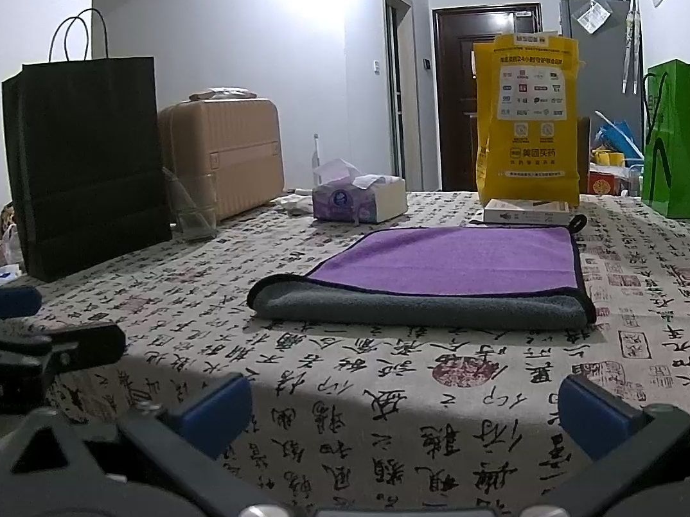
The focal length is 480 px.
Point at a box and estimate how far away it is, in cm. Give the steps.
Location: (500, 212)
Opposite edges: (483, 211), (575, 214)
Size in the image = sqrt((575 - 483)**2 + (214 - 211)**2) = 92 px
True size ~ 13.8 cm
Depth = focal length * true size / size in the image = 480 * 13.8 / 92 = 72.0 cm
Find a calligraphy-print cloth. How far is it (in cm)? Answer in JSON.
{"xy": [399, 418], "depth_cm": 27.4}
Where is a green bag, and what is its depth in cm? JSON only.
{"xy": [681, 145], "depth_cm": 67.0}
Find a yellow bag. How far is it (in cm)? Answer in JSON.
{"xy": [525, 73], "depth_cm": 72.3}
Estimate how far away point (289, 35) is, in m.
3.020
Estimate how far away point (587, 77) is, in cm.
294.2
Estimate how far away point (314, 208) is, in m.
0.802
